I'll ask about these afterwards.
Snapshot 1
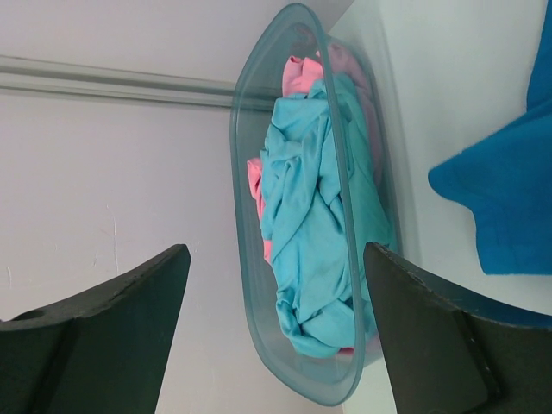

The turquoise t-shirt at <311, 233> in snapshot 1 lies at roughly 34.5 centimetres from the camera.
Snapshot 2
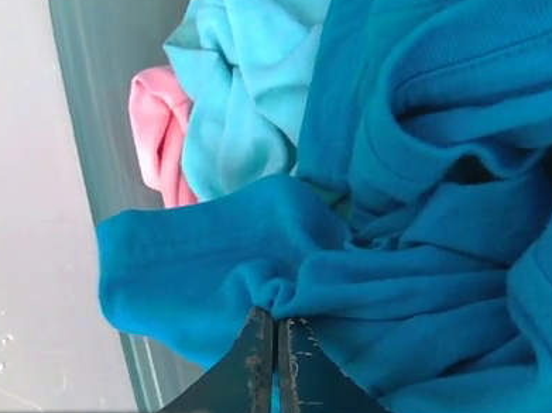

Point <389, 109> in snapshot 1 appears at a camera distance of 30.4 centimetres.
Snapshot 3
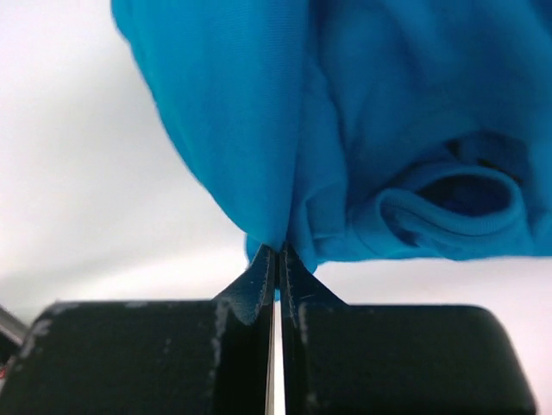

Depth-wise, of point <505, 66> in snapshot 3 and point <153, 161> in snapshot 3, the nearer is point <505, 66> in snapshot 3.
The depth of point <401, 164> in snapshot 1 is 29.3 centimetres.
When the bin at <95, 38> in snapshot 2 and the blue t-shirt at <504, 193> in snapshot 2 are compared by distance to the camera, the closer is the blue t-shirt.
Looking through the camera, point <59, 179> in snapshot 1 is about 38.7 centimetres away.
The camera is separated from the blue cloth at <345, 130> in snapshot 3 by 17.7 centimetres.
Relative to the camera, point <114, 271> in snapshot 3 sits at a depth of 27.4 centimetres.
